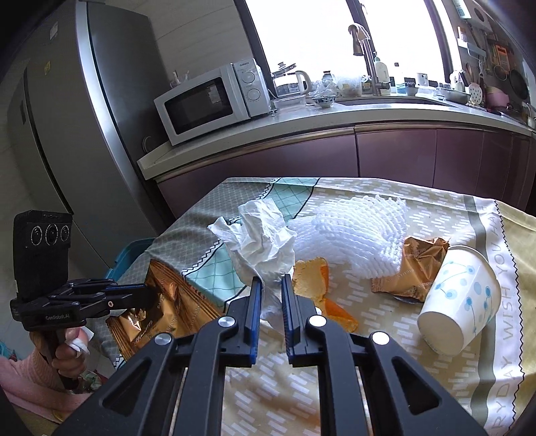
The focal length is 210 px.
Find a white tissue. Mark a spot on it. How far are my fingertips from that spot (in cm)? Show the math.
Where the fingertips would meet: at (270, 289), depth ≈ 12.9 cm
White tissue: at (259, 246), depth ≈ 12.1 cm
Ahead = object depth - fingertip depth = 12.1 - 12.9 = -0.8 cm
Right of the fingertips ≈ -0.7 cm
Down from the fingertips ≈ -2.9 cm
Total distance = √(ahead² + right² + down²) = √((-0.8)² + (-0.7)² + (-2.9)²) = 3.1 cm
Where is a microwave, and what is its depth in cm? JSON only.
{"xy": [229, 94], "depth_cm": 62.6}
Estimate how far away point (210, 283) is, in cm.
24.3
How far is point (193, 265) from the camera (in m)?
0.29
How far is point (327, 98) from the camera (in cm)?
59.1
